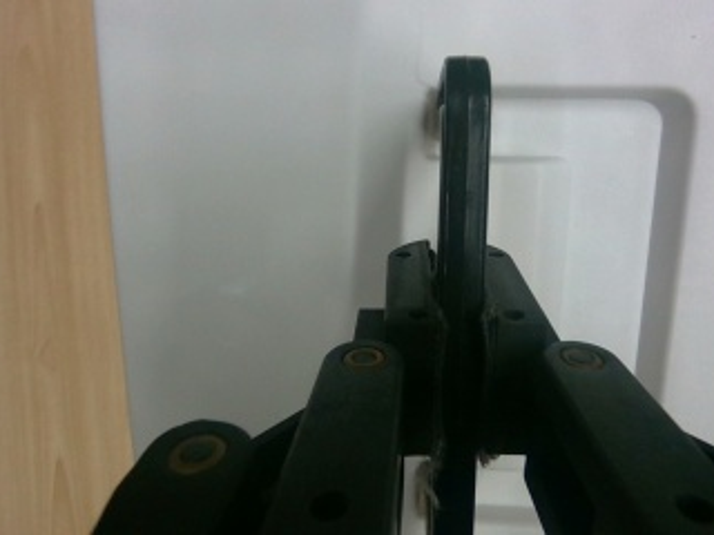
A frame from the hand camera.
The range from the camera to point (110, 462) is 35.8 centimeters.
Point (92, 495) lies at roughly 36.4 centimeters from the camera.
The camera depth at point (27, 304) is 35.0 centimeters.
The distance between the camera and point (23, 400) comes out to 36.1 centimeters.
Point (21, 128) sits 33.3 centimeters from the camera.
Along the camera's viewing axis, point (112, 353) is 34.7 centimeters out.
